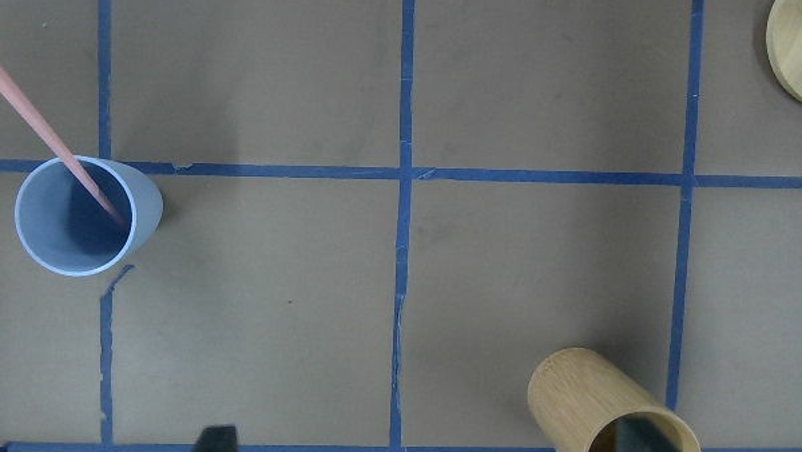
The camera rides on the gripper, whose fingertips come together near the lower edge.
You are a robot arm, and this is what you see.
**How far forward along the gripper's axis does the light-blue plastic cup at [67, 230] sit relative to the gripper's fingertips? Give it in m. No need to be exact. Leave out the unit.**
0.30

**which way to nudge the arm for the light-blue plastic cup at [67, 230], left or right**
left

